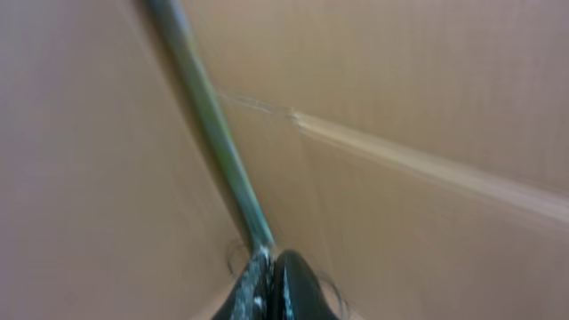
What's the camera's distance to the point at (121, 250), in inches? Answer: Approx. 19.5 in
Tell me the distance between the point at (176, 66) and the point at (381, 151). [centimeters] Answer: Approx. 34.6 cm
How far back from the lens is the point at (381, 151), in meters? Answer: Approx. 0.293 m
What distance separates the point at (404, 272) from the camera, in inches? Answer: Approx. 14.8 in
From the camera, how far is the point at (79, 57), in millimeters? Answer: Approx. 372 mm
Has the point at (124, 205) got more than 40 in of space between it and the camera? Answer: No
